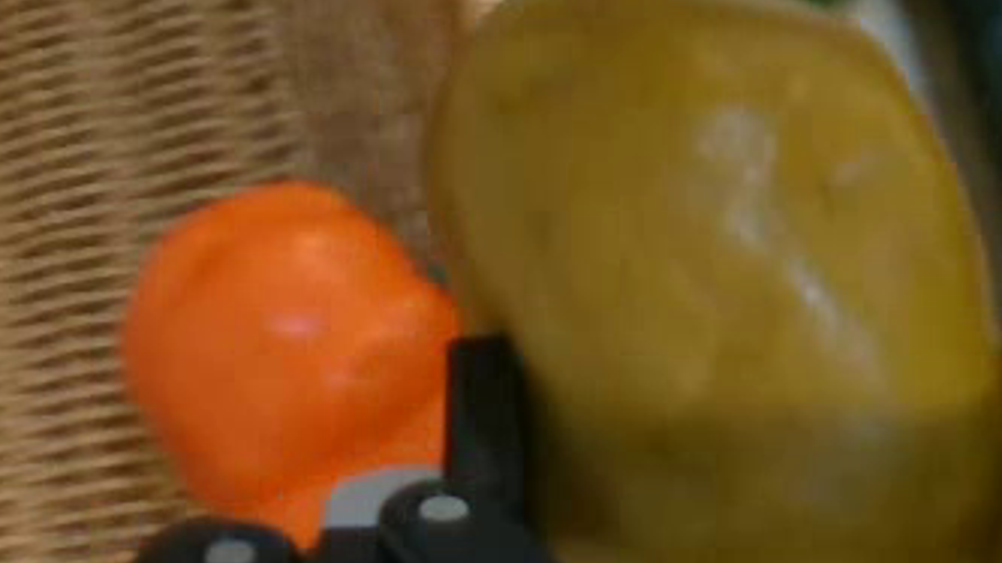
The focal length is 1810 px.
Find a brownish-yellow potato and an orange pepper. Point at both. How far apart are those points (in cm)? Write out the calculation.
Brownish-yellow potato: at (705, 206), depth ~ 17.0 cm
Orange pepper: at (284, 338), depth ~ 31.4 cm
Difference in the image plane ~ 5.9 cm
Depth difference = 31.4 - 17.0 = 14.4 cm
Distance = sqrt(difference in the image plane**2 + depth difference**2) = sqrt(5.9**2 + 14.4**2) = 15.6 cm
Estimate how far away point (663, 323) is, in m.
0.17
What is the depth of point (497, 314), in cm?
18.1
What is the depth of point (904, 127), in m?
0.18
